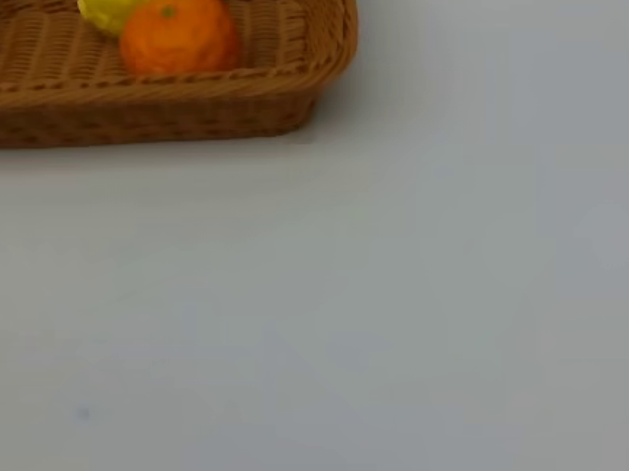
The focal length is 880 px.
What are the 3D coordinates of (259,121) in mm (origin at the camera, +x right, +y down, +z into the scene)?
(-34, -71, 542)

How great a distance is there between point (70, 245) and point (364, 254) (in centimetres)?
17.2

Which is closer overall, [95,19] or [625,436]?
[625,436]

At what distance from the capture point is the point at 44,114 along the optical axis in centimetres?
52.2

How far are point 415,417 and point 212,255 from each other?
0.494ft

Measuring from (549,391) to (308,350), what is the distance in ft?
0.39

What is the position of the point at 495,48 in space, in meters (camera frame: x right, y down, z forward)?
(0.123, -0.127, 0.605)

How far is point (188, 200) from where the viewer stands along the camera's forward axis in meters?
0.53

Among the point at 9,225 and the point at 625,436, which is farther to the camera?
the point at 9,225

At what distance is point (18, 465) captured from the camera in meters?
0.42

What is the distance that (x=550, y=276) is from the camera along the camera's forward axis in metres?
0.47

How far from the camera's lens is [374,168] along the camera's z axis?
536 millimetres

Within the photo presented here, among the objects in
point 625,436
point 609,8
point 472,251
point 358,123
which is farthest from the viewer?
point 609,8

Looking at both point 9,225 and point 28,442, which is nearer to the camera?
point 28,442

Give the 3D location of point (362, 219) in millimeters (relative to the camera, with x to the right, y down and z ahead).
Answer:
(28, -9, 509)

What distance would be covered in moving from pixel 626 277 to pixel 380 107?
191mm

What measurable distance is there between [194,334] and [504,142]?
0.737 feet

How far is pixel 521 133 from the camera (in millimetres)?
547

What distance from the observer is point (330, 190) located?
1.729ft

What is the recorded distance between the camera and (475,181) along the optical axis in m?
0.52

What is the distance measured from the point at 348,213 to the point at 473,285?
0.09 meters

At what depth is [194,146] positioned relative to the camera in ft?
1.84

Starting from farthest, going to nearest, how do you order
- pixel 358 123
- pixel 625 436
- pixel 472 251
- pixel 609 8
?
pixel 609 8
pixel 358 123
pixel 472 251
pixel 625 436
